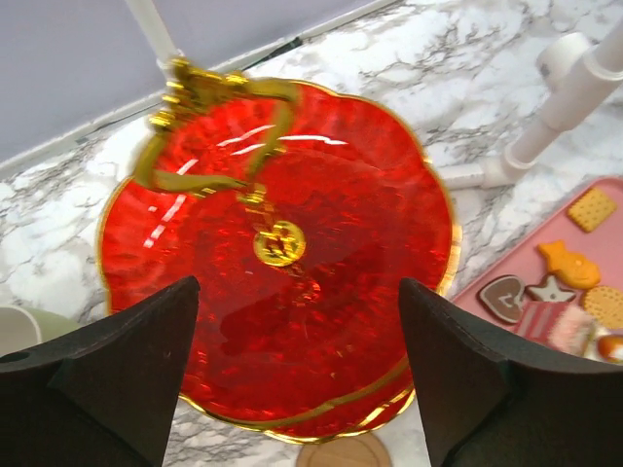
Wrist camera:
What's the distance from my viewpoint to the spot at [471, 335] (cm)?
8.9 centimetres, roughly.

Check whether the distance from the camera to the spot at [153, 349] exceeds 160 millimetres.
No.

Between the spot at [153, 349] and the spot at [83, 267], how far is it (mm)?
I get 388 millimetres.

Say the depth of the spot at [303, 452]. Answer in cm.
It's roughly 35.3 centimetres from the lens.

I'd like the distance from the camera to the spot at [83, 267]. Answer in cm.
Somewhere near 42.8 centimetres.

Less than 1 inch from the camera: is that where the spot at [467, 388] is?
No.

